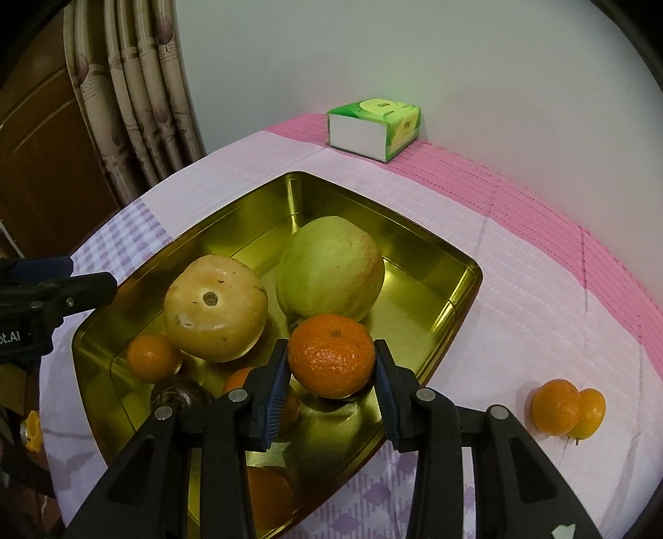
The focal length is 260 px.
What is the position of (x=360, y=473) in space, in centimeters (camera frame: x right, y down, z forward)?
(1.7, 10.9, 11.3)

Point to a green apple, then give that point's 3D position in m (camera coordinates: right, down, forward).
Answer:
(330, 273), at (0.000, -0.004, 0.128)

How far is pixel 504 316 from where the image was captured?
0.170 meters

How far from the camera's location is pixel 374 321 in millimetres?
172

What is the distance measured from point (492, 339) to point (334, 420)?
0.420 ft

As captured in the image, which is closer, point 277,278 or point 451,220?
point 277,278

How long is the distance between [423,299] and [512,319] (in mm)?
82

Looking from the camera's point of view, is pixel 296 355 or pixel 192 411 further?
pixel 296 355

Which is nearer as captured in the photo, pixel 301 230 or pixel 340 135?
pixel 301 230

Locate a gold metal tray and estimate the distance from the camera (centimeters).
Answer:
(431, 244), 15.8 centimeters

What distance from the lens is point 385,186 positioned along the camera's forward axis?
27.6 cm

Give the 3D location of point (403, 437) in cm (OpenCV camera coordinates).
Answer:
(2.2, 4.6, 6.2)

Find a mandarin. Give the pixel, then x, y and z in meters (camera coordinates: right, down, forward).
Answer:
(332, 361), at (0.001, 0.030, 0.093)

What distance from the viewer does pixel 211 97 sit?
25.31 inches

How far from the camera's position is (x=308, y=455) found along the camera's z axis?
0.120 metres

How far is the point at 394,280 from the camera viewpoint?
0.191m

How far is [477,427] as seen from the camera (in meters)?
0.062

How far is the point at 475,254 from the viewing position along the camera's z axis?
0.688 feet

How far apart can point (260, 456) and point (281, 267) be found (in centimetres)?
11.4

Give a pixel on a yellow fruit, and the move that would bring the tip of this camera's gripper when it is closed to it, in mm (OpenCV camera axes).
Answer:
(216, 309), offset (-64, -21, 3)

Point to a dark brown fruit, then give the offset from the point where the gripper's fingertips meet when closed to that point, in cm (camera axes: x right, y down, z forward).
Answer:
[178,394], offset (-8.6, 2.7, -1.4)

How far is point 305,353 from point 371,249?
0.229 ft
